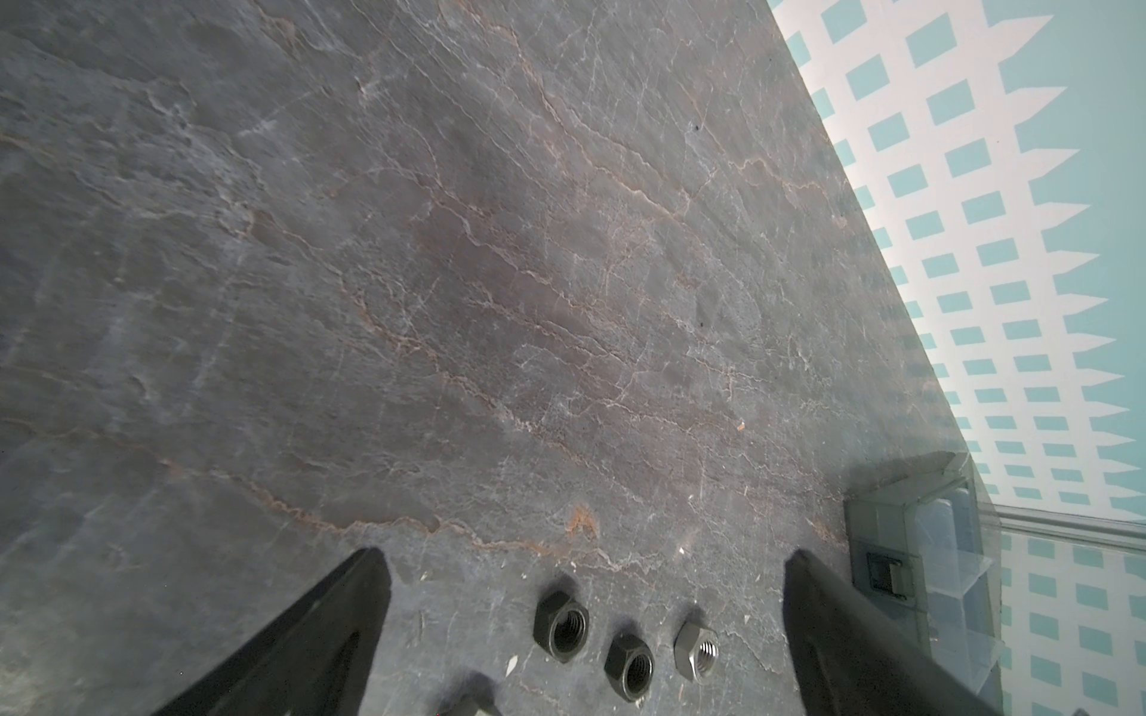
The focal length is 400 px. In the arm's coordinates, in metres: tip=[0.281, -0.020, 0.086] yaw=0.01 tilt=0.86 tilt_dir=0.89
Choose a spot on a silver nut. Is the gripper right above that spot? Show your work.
Silver nut: at (698, 650)
Where the gripper would land: (455, 513)
Gap right in the image ≈ 0.131 m
Gap up in the image ≈ -0.080 m
Image right, in the arm's axes = (cos(yaw), sin(yaw)) = (cos(0.01), sin(0.01)) = (1.000, 0.010)
Image up, in the arm's axes = (-sin(yaw), cos(yaw)) = (-0.010, 1.000)
Move = gap right · image right + gap up · image up = 0.131 · (1.000, 0.010) + (-0.080) · (-0.010, 1.000) = (0.132, -0.079) m
New position = tip + move = (0.281, -0.020) + (0.132, -0.079) = (0.413, -0.099) m
Distance to move = √(0.132² + (-0.079)²) = 0.154 m
Lined up (within 0.02 m)? 0.154 ≥ 0.02, so no
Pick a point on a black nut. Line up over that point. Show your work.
Black nut: at (630, 654)
Where the gripper would land: (455, 513)
Gap right in the image ≈ 0.080 m
Gap up in the image ≈ -0.067 m
Image right, in the arm's axes = (cos(yaw), sin(yaw)) = (cos(0.01), sin(0.01)) = (1.000, 0.010)
Image up, in the arm's axes = (-sin(yaw), cos(yaw)) = (-0.010, 1.000)
Move = gap right · image right + gap up · image up = 0.080 · (1.000, 0.010) + (-0.067) · (-0.010, 1.000) = (0.081, -0.066) m
New position = tip + move = (0.281, -0.020) + (0.081, -0.066) = (0.362, -0.086) m
Distance to move = √(0.081² + (-0.066)²) = 0.104 m
Lined up already (within 0.02 m)? 0.104 ≥ 0.02, so no
